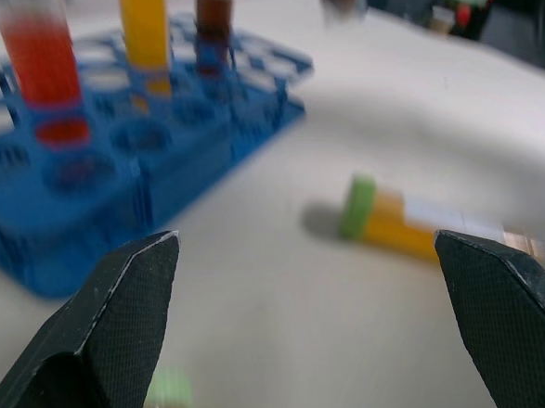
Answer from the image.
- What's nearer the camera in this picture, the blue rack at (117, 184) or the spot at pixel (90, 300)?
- The spot at pixel (90, 300)
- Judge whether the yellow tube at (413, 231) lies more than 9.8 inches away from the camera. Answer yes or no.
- No
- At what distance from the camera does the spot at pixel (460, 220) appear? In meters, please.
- 0.194 meters
